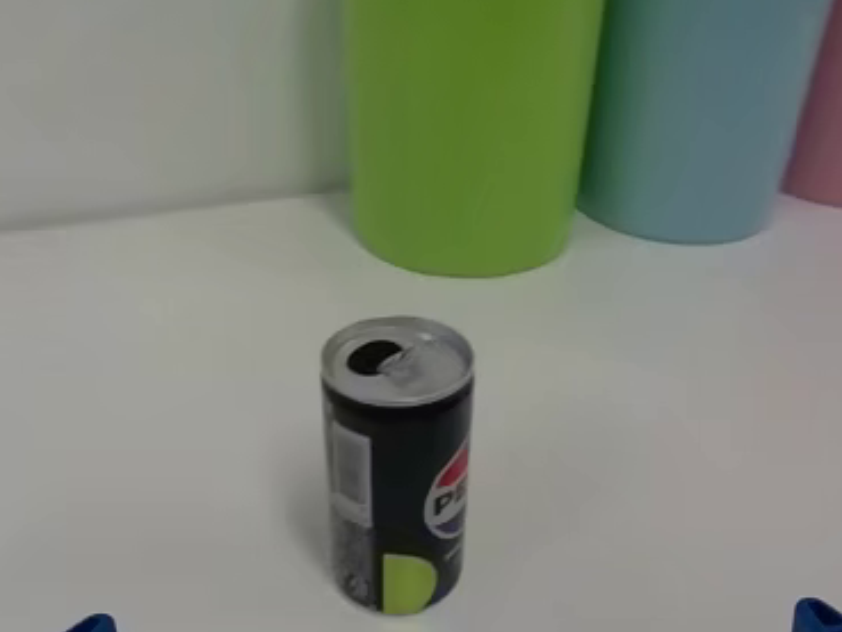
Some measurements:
Would the can make it through a 3 inches-wide passage?
yes

The length of the can is what? I need it in inches.
4.4 inches

